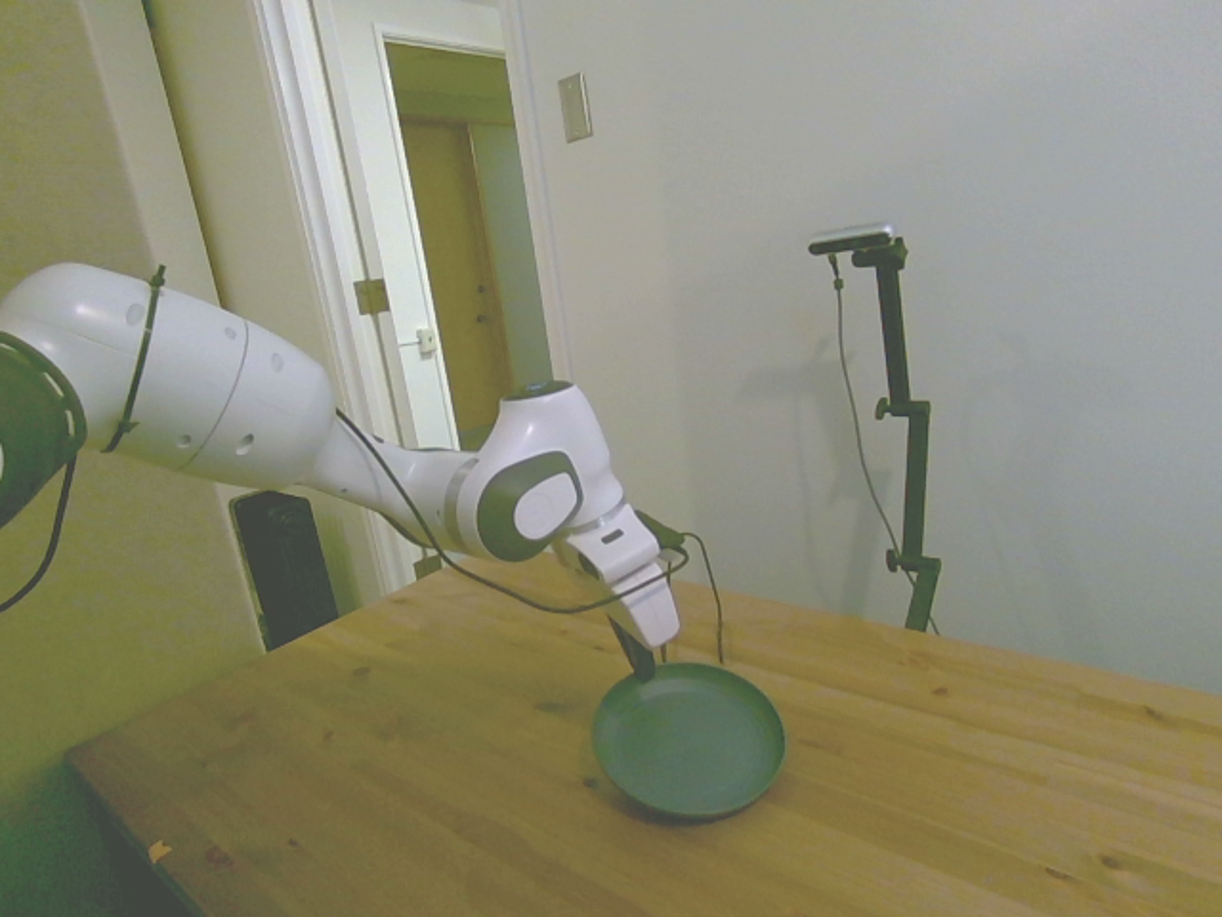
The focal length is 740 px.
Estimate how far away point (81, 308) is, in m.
0.403
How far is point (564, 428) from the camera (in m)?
0.666
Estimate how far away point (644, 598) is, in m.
0.681
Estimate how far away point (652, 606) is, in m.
0.684
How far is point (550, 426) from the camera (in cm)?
65.9
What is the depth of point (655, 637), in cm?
69.1
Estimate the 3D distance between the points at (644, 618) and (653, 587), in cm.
2.9
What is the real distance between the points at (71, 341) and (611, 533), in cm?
44.0
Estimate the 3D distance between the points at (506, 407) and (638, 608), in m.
0.218
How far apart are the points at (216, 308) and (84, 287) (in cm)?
7.1
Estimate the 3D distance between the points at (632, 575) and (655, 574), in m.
0.021
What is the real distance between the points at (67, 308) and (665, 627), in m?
0.510
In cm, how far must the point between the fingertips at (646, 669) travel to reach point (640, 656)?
3.2
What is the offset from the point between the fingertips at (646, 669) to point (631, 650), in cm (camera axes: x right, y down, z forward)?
-1.8, -2.9, -2.9
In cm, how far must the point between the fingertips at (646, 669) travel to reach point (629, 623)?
12.8
